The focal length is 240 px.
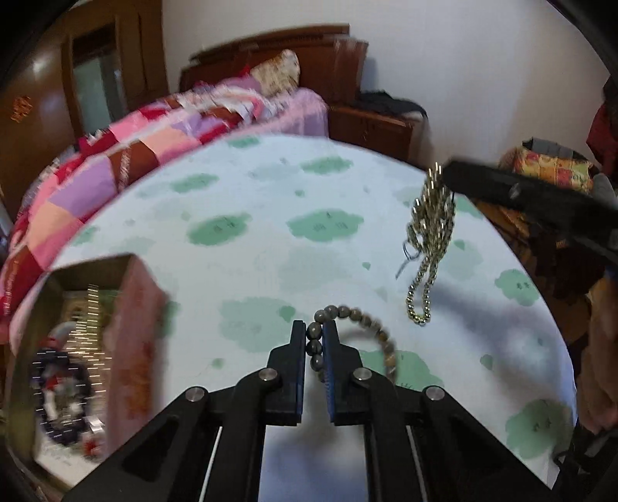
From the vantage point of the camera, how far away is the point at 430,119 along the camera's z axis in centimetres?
121.8

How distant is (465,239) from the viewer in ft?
0.67

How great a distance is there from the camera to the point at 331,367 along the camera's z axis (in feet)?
0.28

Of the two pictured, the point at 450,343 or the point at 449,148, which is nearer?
the point at 450,343

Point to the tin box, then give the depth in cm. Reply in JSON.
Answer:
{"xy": [135, 340], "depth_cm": 12.0}

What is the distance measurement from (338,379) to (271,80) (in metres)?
1.65

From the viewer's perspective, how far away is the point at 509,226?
0.59 m

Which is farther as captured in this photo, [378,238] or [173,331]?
[378,238]

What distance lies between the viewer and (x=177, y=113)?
846 millimetres

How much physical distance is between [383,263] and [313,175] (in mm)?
157

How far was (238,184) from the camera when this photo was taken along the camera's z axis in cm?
27.7

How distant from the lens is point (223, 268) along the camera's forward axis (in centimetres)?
19.3

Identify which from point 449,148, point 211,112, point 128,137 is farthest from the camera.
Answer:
point 449,148

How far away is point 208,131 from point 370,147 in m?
0.90

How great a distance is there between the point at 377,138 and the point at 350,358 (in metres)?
1.38

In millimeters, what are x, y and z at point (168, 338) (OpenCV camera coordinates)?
(-107, 54, 149)

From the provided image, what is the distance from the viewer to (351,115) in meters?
1.18

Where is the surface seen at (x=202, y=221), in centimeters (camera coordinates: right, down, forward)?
(-11.7, -4.7, 23.4)
